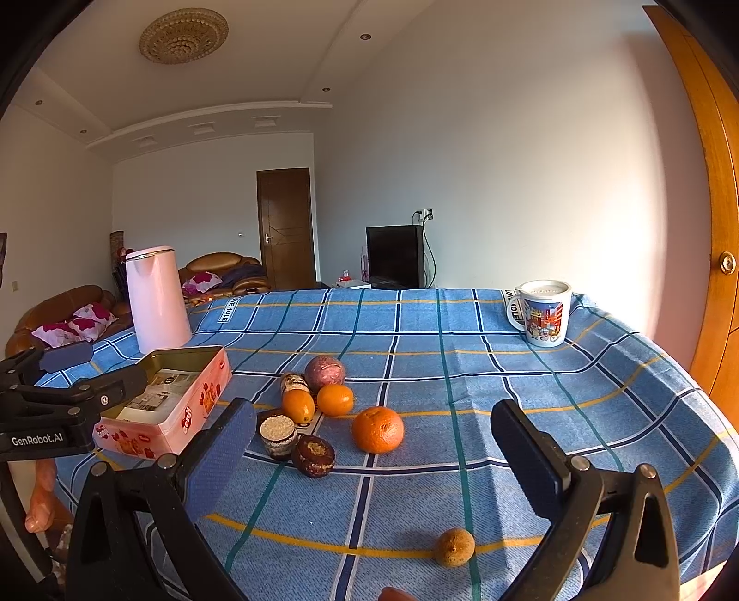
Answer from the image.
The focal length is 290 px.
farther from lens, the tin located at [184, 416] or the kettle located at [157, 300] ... The kettle.
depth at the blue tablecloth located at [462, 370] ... 36 cm.
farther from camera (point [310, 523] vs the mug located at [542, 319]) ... The mug located at [542, 319].
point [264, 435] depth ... 22 cm.
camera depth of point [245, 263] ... 368 cm.
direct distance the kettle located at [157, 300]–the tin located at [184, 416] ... 35 cm.
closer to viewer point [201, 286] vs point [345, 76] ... Point [345, 76].
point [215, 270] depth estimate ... 343 cm.
